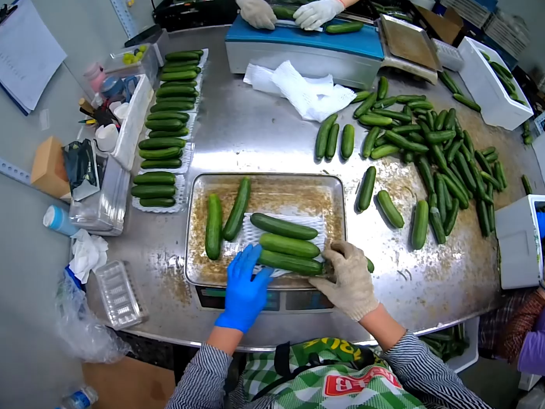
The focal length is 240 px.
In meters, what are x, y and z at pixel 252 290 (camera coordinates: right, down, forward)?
(-0.035, 0.149, 0.398)

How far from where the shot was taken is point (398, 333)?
0.325 m

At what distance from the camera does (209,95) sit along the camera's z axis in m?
0.744

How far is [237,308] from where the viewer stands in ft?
1.291

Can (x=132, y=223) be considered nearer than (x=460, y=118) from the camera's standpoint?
Yes

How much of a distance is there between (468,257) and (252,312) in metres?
0.687

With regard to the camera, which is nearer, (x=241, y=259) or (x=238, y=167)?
(x=241, y=259)

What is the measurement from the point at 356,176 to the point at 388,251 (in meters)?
0.229

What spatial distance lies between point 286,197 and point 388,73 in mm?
737

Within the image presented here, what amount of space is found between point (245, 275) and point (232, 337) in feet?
0.388

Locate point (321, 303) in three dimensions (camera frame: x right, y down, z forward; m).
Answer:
(0.106, 0.222, 0.494)

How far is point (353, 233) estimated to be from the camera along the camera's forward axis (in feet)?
1.946

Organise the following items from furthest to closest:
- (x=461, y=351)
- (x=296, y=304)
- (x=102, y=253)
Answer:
(x=461, y=351) → (x=102, y=253) → (x=296, y=304)

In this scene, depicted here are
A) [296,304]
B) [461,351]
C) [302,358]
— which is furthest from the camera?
[461,351]

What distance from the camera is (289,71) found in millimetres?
647

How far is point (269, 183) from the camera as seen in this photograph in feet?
1.689

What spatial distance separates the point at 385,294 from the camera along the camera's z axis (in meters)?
0.543

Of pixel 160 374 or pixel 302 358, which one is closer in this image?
pixel 302 358

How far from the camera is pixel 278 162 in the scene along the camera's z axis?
0.656 meters

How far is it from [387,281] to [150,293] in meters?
0.627

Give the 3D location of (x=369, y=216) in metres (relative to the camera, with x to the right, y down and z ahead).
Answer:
(0.258, 0.033, 0.601)

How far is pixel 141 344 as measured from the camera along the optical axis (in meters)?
0.562

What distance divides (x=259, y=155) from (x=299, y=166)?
0.383 ft
